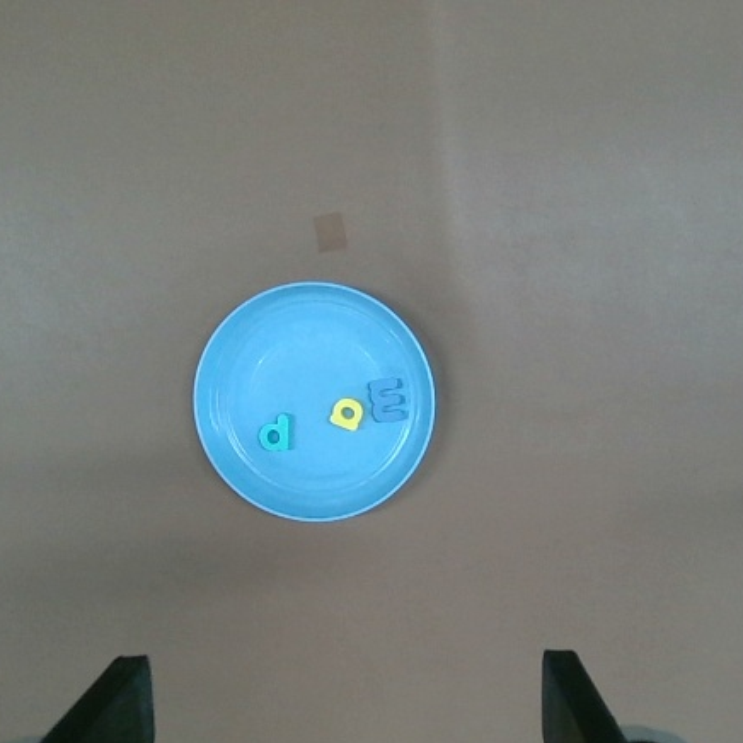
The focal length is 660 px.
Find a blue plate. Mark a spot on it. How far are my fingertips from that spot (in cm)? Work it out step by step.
Where the fingertips would meet: pixel (350, 666), depth ≈ 16.4 cm
Blue plate: pixel (312, 384), depth ≈ 56.0 cm
Forward = object depth − fingertip depth = 56.0 − 16.4 = 39.6 cm
Right of the fingertips ≈ -5.7 cm
Down from the fingertips ≈ -8.9 cm
Distance = √(forward² + right² + down²) = √(39.6² + (-5.7)² + (-8.9)²) = 41.0 cm
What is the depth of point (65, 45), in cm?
52.6
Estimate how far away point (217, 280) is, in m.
0.551
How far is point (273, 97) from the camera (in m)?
0.532
